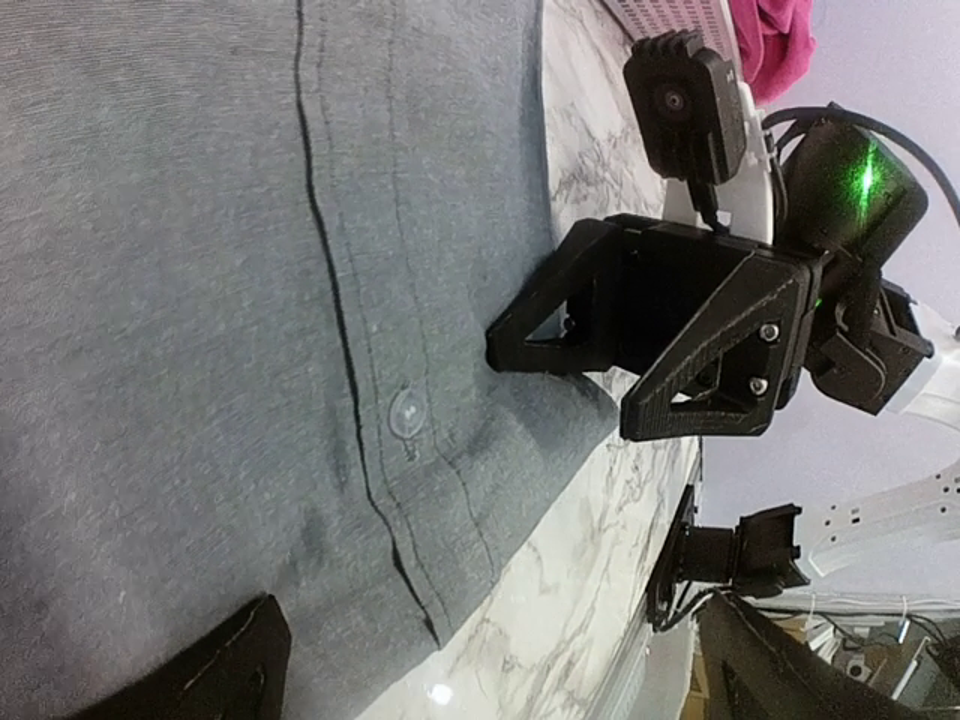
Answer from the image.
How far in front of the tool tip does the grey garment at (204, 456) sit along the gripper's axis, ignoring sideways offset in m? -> 0.006
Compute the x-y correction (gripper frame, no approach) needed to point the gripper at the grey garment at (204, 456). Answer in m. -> left by 0.053 / up by 0.038
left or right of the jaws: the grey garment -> left
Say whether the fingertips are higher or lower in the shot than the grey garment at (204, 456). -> lower
